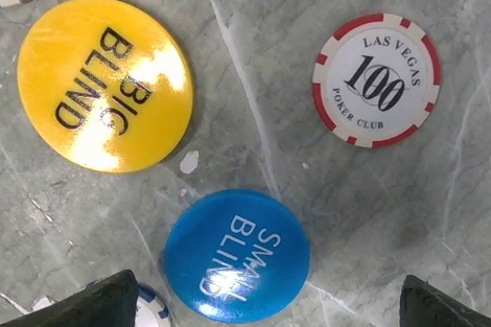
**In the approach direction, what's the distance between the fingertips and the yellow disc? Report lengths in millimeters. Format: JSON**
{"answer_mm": 35}

